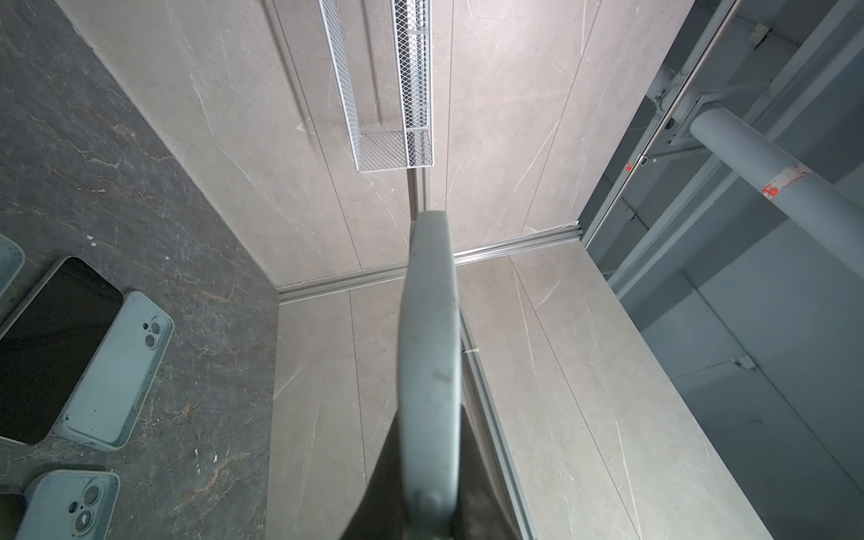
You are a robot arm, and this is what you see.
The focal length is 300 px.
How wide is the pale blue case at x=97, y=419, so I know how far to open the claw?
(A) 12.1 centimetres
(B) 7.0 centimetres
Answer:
B
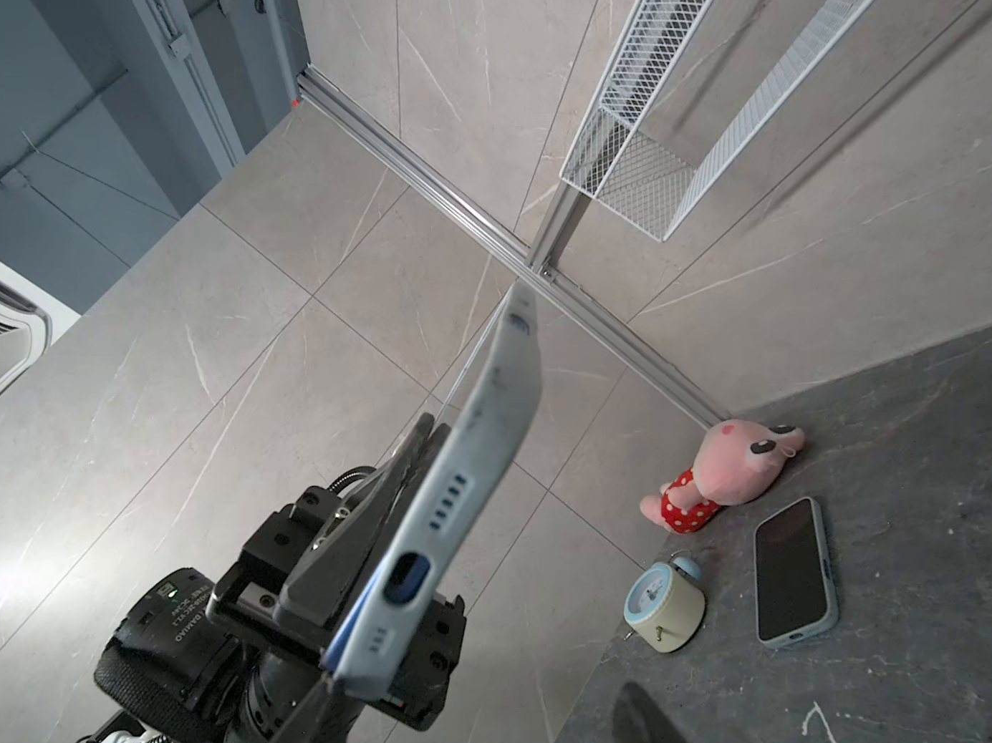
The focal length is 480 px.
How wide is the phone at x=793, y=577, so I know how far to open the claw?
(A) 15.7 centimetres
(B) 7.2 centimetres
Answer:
B
